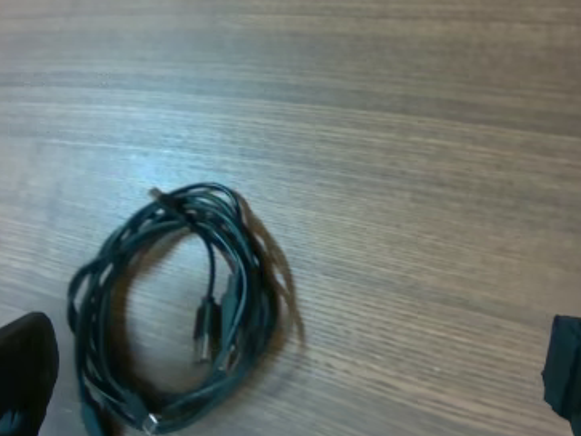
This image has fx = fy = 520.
Question: Which way, and how far, should the hand shift sideways to be centered on the small plug at (207,319), in mm? Format: JSON Positive means right.
Answer: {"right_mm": -55}

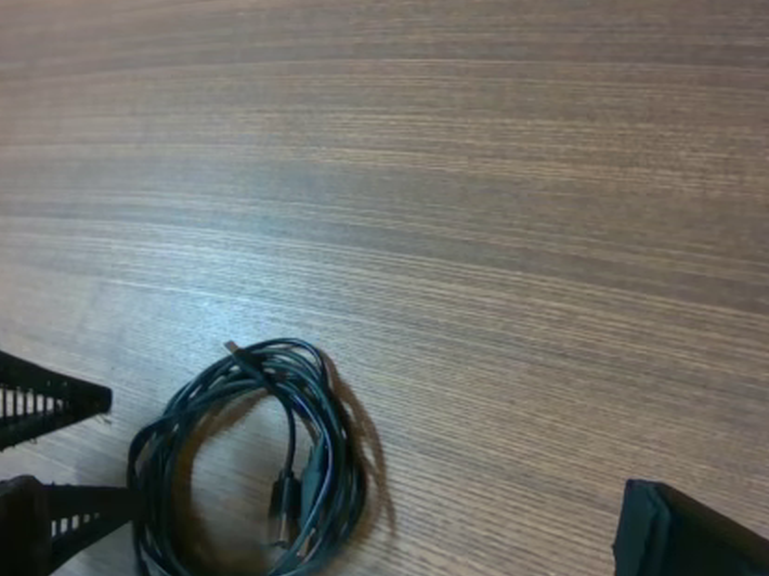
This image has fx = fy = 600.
Question: Which way, and how far, should the hand shift sideways to be centered on the small plug at (285,491), in mm? Format: JSON Use signs: + is right.
Answer: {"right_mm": -28}

